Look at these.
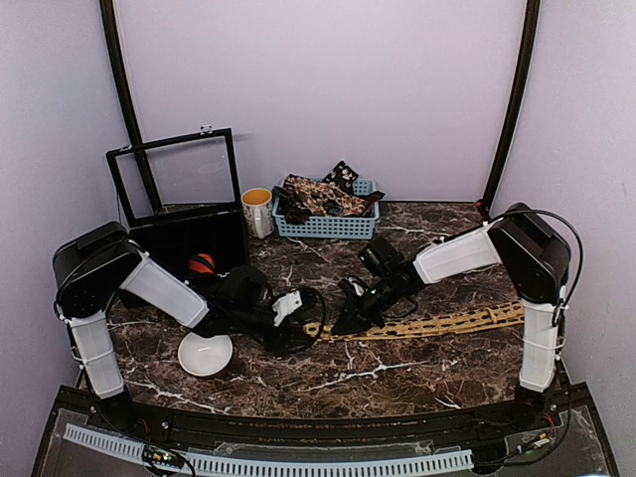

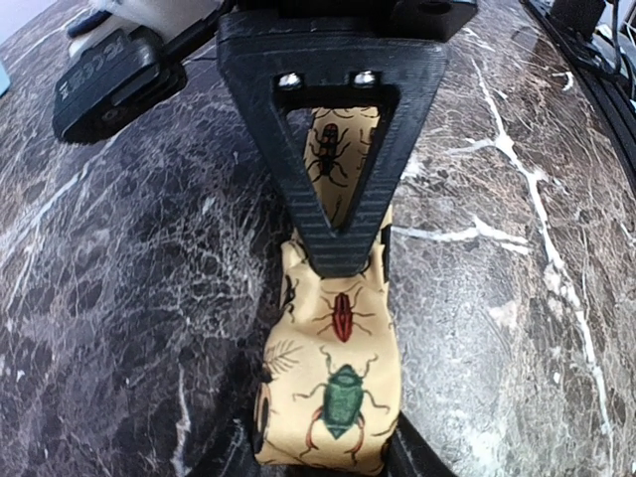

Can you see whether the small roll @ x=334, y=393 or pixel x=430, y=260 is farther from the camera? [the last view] Pixel x=430, y=260.
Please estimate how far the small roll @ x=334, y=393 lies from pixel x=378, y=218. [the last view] 5.5 centimeters
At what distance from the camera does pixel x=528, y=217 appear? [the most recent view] Estimated at 14.4 centimeters.
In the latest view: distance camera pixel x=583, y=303 The depth is 12.1 centimeters.
